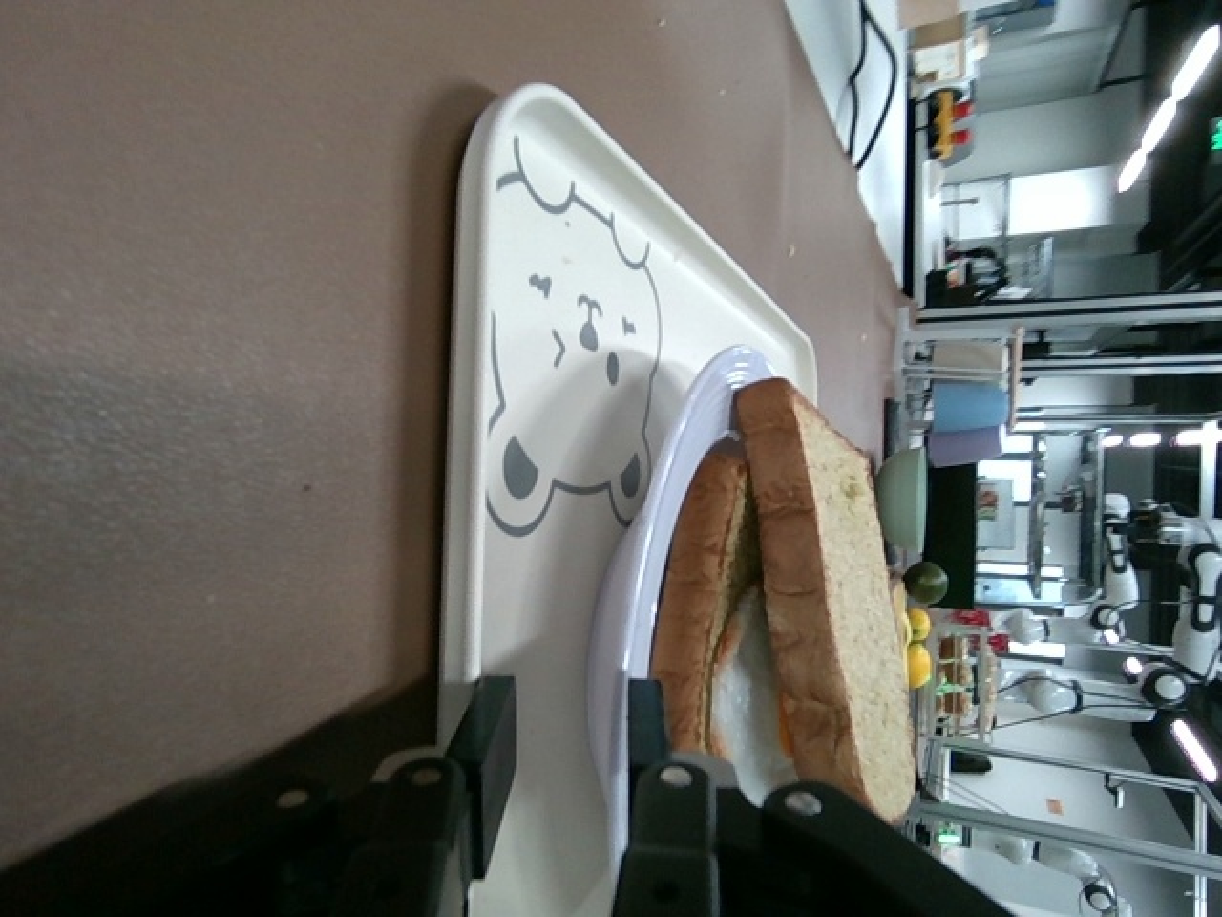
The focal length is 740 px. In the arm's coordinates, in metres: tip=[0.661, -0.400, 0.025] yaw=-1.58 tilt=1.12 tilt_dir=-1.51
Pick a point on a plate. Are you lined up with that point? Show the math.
Plate: at (621, 635)
Spot straight below the gripper: (472, 728)
Offset right in the image ≈ 0.025 m
Offset up in the image ≈ 0.019 m
Image right, in the arm's axes = (cos(yaw), sin(yaw)) = (cos(-1.58), sin(-1.58)) = (-0.009, -1.000)
Image up, in the arm's axes = (-sin(yaw), cos(yaw)) = (1.000, -0.009)
Move = offset right × image right + offset up × image up = 0.025 × (-0.009, -1.000) + 0.019 × (1.000, -0.009) = (0.019, -0.025) m
Target = tip + move = (0.661, -0.400) + (0.019, -0.025) = (0.680, -0.425) m
Distance to move = √(0.019² + (-0.025)²) = 0.031 m
Lined up (within 0.02 m)? 0.031 ≥ 0.02, so no
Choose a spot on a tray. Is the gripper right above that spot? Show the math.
Tray: at (596, 297)
Spot straight below the gripper: (472, 728)
Offset right in the image ≈ 0.063 m
Offset up in the image ≈ 0.113 m
Image right, in the arm's axes = (cos(yaw), sin(yaw)) = (cos(-1.58), sin(-1.58)) = (-0.009, -1.000)
Image up, in the arm's axes = (-sin(yaw), cos(yaw)) = (1.000, -0.009)
Move = offset right × image right + offset up × image up = 0.063 × (-0.009, -1.000) + 0.113 × (1.000, -0.009) = (0.112, -0.064) m
Target = tip + move = (0.661, -0.400) + (0.112, -0.064) = (0.773, -0.464) m
Distance to move = √(0.112² + (-0.064)²) = 0.129 m
Lined up (within 0.02 m)? 0.129 ≥ 0.02, so no
